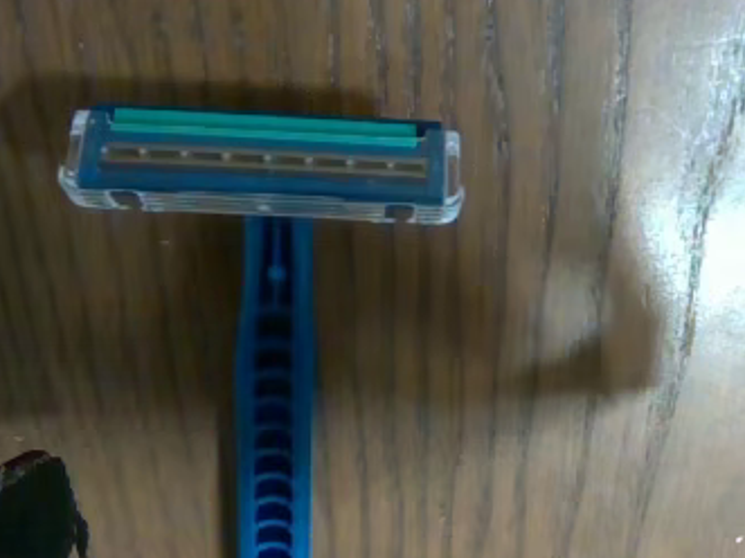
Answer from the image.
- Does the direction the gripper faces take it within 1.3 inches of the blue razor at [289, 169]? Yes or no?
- no
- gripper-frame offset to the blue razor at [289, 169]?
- left: 0.5 inches, then up: 1.8 inches, then forward: 0.2 inches
